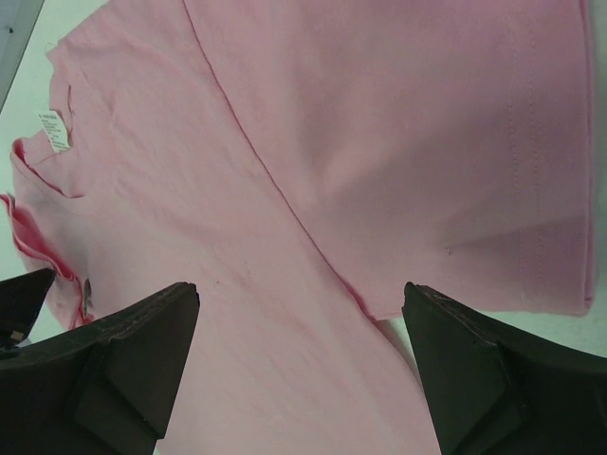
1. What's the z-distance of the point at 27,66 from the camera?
31.8 centimeters from the camera.
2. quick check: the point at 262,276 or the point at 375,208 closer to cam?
The closer one is the point at 375,208.
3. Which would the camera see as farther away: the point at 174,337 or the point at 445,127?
The point at 445,127, by depth.
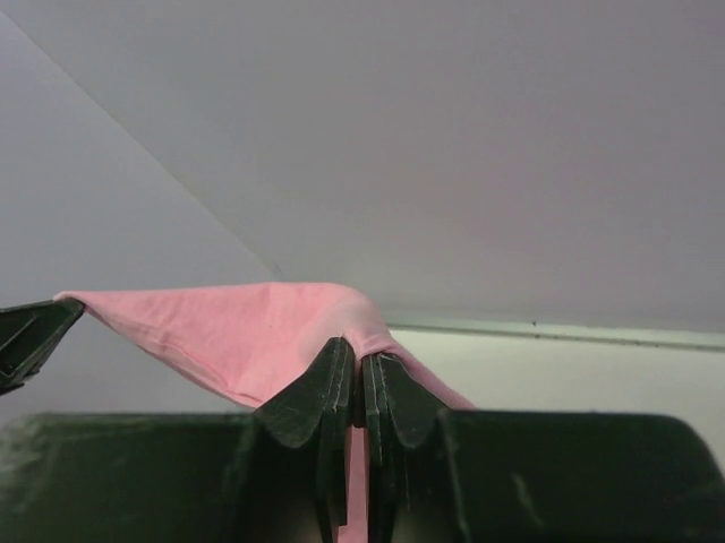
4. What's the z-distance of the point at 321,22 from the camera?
48.4 centimeters from the camera.
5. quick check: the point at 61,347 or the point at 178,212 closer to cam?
The closer one is the point at 61,347.
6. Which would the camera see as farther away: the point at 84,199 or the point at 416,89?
The point at 84,199, by depth.
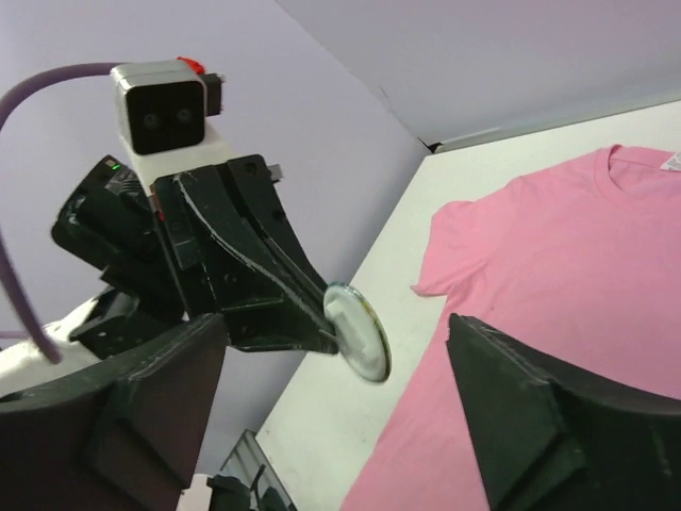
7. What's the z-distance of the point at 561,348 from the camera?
43.9 centimeters from the camera.
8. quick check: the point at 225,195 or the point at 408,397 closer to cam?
The closer one is the point at 225,195.
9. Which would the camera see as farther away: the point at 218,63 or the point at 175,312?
The point at 218,63, by depth.
